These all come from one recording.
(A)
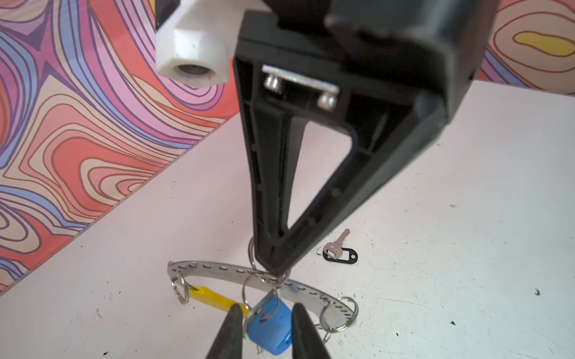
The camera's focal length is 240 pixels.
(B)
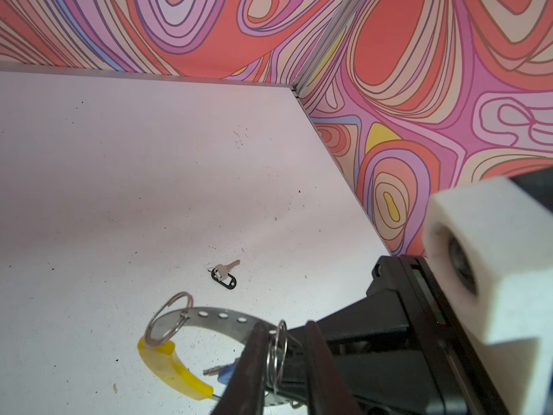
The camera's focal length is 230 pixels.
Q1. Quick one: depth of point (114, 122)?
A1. 447 mm

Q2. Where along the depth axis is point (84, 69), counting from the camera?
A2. 481 mm

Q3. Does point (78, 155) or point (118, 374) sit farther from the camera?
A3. Point (78, 155)

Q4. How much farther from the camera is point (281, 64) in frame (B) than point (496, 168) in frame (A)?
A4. 331 mm

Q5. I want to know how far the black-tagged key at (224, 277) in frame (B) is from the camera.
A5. 422 mm

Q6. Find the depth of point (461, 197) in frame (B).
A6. 63 mm

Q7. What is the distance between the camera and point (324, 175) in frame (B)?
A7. 693 mm

